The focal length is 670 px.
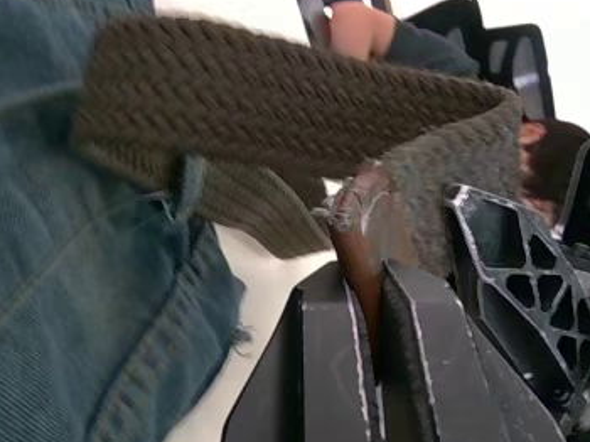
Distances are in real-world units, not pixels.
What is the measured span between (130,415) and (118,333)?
0.026 metres

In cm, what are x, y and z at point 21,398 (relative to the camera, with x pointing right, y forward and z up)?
(-6.6, 16.0, -4.3)

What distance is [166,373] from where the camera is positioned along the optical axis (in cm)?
22.5

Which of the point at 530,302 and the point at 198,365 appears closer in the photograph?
the point at 530,302

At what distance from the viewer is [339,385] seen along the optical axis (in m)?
0.067

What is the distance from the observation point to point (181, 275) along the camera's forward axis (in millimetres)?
252

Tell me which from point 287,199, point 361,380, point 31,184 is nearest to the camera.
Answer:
point 361,380

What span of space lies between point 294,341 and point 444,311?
0.017 meters

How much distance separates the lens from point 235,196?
26.5 cm

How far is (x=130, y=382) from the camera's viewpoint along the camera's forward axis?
20.7cm

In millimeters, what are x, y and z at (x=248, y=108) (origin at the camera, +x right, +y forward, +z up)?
(-12, 167, 28)

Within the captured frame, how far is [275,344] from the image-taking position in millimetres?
74

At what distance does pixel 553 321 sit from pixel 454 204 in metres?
0.063

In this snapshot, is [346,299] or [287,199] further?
[287,199]

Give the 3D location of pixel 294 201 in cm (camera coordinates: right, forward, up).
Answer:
(-0.1, 27.7, 0.8)

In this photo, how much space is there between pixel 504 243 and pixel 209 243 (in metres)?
0.164

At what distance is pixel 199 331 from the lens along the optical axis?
0.254 meters

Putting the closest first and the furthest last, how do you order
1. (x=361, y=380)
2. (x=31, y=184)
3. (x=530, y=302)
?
(x=361, y=380)
(x=530, y=302)
(x=31, y=184)

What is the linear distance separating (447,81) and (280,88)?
0.130 ft

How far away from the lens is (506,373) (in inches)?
2.72

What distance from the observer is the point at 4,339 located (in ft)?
0.531

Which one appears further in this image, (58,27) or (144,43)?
(58,27)
